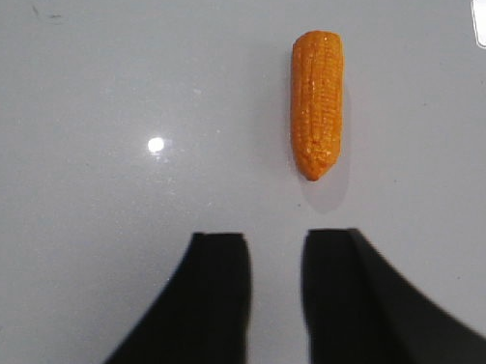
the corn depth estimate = 36.3 centimeters
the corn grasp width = 4.1 centimeters
